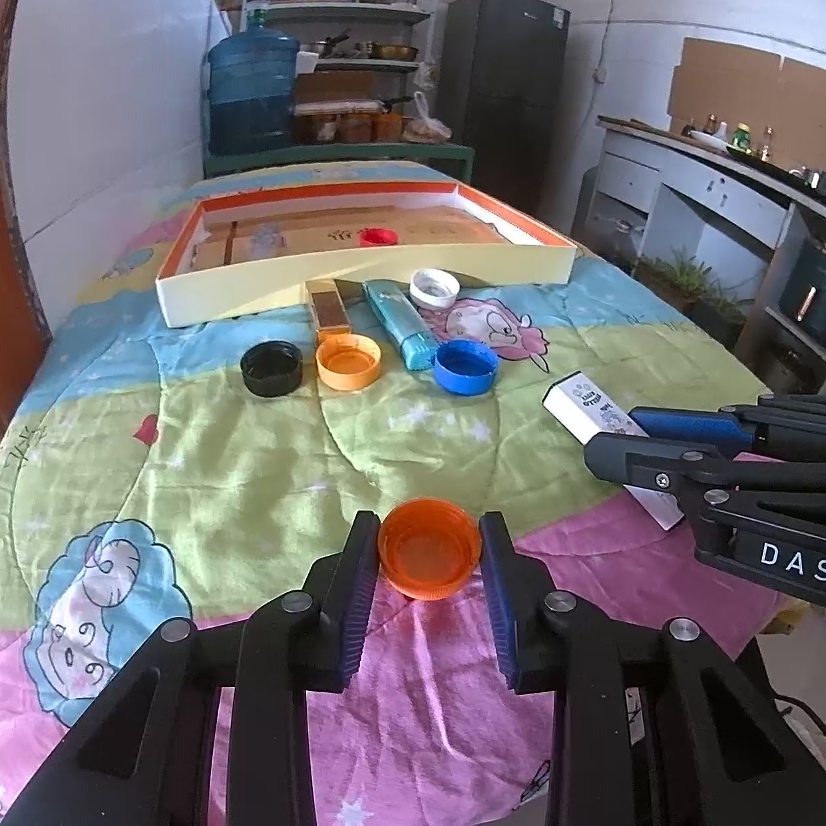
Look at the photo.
Prompt: Determine the distance from the blue cap at pixel (464, 367) to the shallow orange-rimmed tray at pixel (367, 263).
Response: approximately 9.9 centimeters

Prompt: Which has more distance from the camera: the blue cap at pixel (464, 367) or the orange cap at pixel (430, 549)?
Response: the blue cap

Prompt: What's the distance from my viewpoint to the counter at pixel (706, 181)?
Response: approximately 91.5 centimeters

Prompt: What distance separates the black cap at pixel (270, 369) from the camera?
Response: approximately 18.4 centimeters

Prompt: Looking at this photo, what's the depth of the white cap at pixel (434, 287)?
Response: approximately 26.1 centimeters

Prompt: Which one is less deep in the scene, the cartoon quilt at pixel (227, 453) or the dark fridge at pixel (499, 87)?
Response: the cartoon quilt

